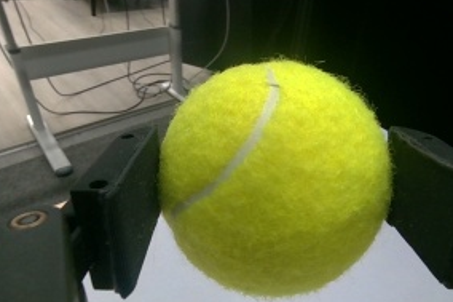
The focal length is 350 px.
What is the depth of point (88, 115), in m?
1.86
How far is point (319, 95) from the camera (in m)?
0.09
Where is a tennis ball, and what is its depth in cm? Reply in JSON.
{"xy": [275, 168], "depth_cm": 8.3}
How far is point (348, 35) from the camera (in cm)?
139.7
